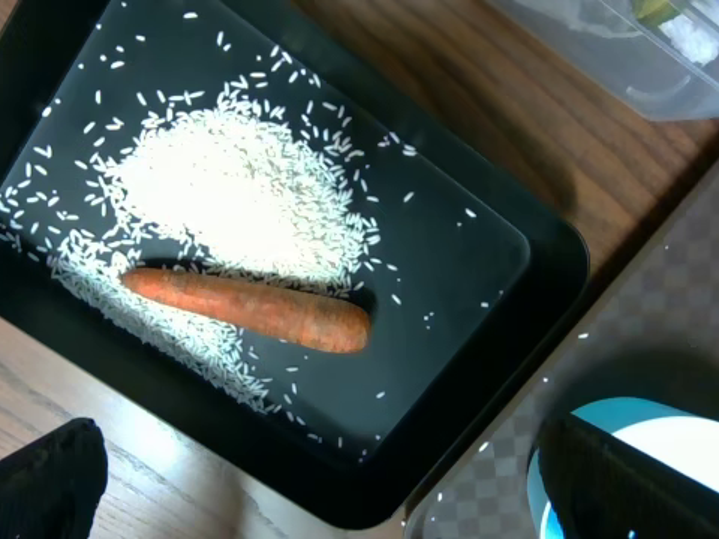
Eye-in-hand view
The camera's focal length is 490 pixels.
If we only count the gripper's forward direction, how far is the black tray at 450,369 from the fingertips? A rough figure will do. ~0.15 m
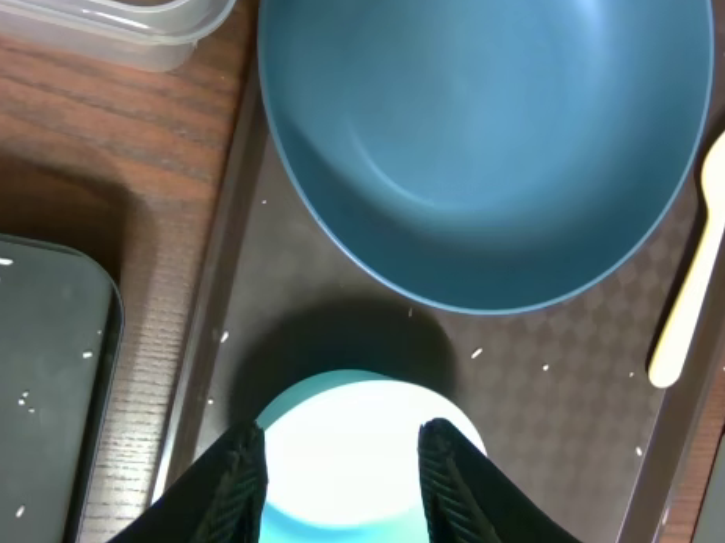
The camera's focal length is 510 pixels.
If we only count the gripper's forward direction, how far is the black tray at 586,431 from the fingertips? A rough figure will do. ~0.15 m
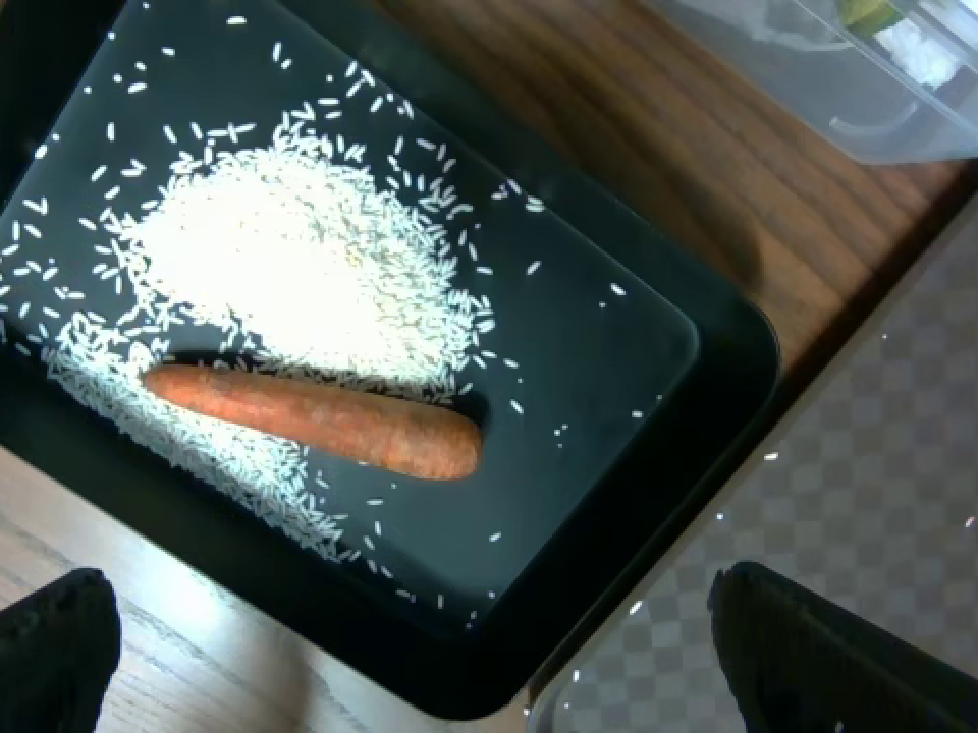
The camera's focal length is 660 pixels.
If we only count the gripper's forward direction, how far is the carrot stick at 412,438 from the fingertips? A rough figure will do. ~0.13 m
